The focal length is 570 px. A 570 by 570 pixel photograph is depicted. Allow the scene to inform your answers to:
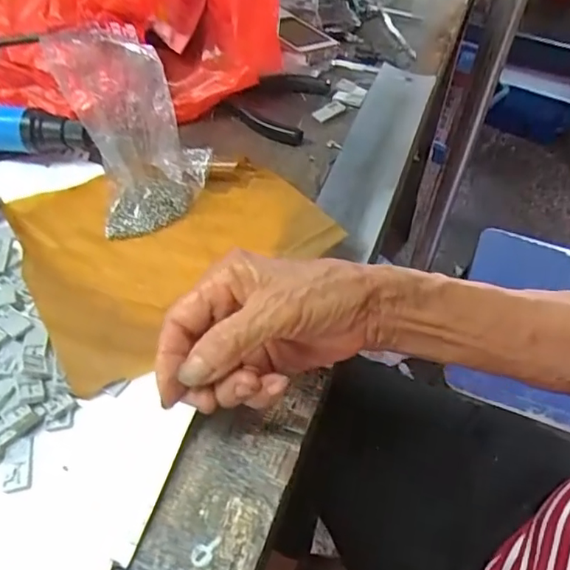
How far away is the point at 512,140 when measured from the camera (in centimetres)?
168.8

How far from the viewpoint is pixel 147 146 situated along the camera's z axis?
430mm

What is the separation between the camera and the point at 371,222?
418 mm

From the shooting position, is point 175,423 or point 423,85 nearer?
point 175,423

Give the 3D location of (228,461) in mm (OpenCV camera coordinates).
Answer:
(-30, 95, 308)

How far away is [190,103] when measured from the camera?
0.489m

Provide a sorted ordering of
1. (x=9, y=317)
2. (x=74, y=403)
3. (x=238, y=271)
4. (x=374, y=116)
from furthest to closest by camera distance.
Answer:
(x=374, y=116), (x=9, y=317), (x=74, y=403), (x=238, y=271)

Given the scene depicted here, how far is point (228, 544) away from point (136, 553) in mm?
45

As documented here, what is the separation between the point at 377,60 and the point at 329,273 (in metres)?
0.383

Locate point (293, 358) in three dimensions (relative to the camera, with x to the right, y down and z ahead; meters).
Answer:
(0.004, 0.039, 0.304)

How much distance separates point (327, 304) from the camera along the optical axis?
0.273 m

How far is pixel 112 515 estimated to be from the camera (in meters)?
0.284

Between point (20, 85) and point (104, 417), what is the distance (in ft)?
1.118

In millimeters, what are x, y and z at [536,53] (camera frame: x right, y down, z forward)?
(766, -706, 1737)

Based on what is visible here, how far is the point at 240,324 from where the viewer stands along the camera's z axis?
0.267 metres

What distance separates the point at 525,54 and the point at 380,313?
1763 mm

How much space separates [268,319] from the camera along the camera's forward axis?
264 millimetres

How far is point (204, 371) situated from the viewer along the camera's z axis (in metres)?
0.272

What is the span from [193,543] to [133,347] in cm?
11.7

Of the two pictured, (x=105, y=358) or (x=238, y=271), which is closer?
(x=238, y=271)

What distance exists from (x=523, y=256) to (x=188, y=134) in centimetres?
87.1

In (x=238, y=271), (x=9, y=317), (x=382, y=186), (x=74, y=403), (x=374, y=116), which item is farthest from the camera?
(x=374, y=116)
